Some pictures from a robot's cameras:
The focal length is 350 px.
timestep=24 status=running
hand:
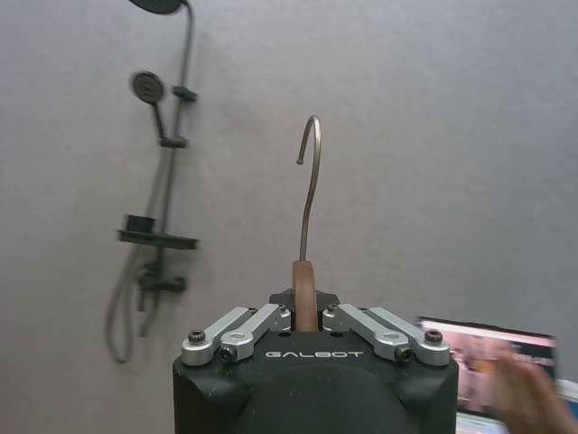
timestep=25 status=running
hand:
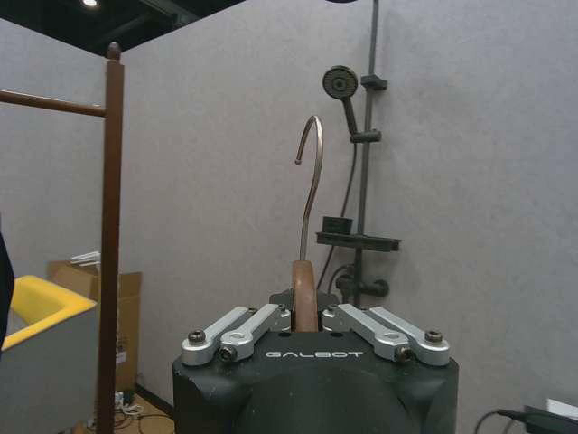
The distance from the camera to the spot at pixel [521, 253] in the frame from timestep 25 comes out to 101 cm.
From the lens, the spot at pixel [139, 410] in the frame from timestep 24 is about 135 cm away.
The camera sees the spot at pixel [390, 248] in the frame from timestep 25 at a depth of 114 cm.
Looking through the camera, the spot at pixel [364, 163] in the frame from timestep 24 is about 122 cm away.
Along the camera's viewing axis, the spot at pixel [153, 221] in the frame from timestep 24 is 130 cm out.
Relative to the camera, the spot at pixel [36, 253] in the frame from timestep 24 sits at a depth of 149 cm.
